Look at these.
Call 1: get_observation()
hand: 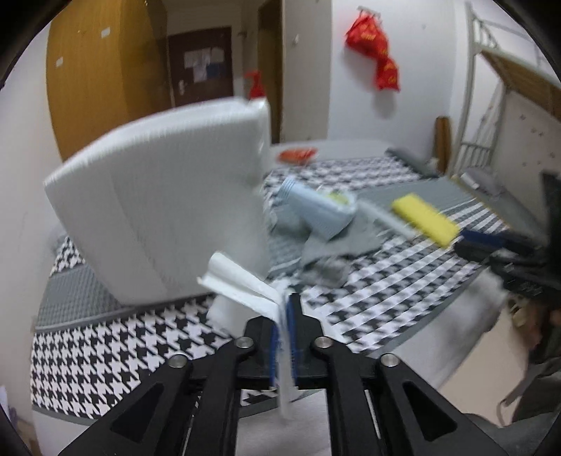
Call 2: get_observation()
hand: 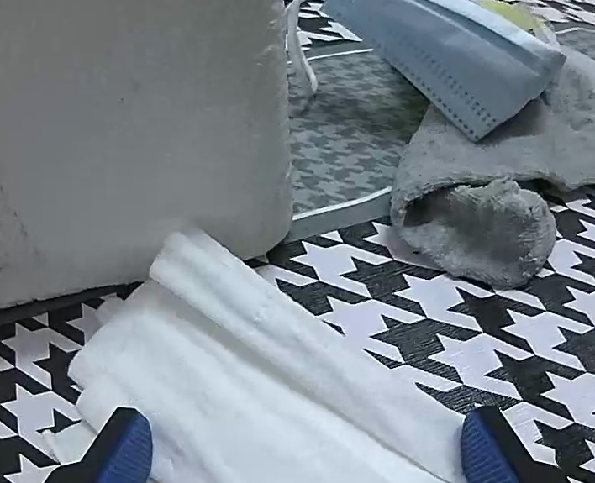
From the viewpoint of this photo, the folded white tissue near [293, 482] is 4 inches away.
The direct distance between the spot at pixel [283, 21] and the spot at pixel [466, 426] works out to 4 inches.
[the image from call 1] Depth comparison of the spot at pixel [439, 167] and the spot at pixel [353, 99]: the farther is the spot at pixel [439, 167].
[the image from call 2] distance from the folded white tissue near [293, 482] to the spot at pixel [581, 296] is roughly 4 inches
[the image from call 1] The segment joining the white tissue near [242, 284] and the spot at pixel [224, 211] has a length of 2 inches.
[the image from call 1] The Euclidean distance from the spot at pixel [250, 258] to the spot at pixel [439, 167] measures 98 inches.
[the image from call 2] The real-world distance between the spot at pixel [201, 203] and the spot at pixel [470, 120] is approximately 4 inches.
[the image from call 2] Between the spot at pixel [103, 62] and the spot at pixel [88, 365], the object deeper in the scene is the spot at pixel [88, 365].
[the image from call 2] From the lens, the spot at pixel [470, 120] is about 7 inches away.
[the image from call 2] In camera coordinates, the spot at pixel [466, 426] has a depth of 4 inches.
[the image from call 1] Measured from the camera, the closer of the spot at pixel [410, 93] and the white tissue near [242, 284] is the white tissue near [242, 284].
